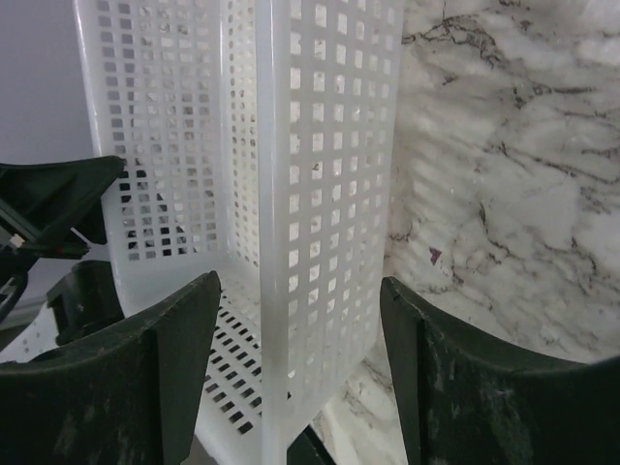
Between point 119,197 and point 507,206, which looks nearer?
point 507,206

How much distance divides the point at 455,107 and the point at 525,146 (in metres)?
0.04

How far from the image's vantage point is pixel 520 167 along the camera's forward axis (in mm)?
158

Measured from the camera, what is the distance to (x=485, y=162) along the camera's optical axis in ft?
0.56

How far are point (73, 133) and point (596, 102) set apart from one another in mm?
655

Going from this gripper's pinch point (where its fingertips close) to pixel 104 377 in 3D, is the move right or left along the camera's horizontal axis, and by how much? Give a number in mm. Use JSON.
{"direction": "left", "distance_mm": 33}

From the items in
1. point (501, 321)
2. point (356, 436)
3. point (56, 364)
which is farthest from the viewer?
point (356, 436)

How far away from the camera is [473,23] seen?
0.16 m

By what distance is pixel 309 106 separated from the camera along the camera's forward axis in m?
0.12

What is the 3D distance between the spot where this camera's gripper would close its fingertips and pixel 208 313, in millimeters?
35

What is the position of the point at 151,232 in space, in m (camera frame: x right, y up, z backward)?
(-0.143, 0.002, -0.336)

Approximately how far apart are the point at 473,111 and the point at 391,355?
0.11 m

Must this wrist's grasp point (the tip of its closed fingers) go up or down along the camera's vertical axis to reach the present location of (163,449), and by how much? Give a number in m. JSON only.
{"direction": "down", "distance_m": 0.035}

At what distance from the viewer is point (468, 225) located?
0.594ft

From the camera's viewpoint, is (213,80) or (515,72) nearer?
(515,72)

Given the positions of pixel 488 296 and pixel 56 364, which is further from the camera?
pixel 488 296

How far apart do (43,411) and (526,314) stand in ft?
0.57

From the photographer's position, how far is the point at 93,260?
0.43 meters

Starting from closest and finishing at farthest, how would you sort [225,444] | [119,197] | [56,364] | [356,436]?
[56,364] → [225,444] → [356,436] → [119,197]

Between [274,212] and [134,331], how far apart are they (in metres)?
0.05

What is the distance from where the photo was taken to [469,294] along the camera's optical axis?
0.613ft

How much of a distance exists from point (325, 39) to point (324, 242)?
72mm

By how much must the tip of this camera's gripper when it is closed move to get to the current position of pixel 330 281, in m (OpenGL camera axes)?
(0.013, 0.000, -0.014)

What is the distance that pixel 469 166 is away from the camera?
6.91 inches

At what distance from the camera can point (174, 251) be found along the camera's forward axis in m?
0.35

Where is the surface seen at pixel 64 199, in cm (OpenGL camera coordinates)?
(-19.2, 2.8, -29.0)

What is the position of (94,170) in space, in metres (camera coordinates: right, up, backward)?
(-0.170, 0.050, -0.292)
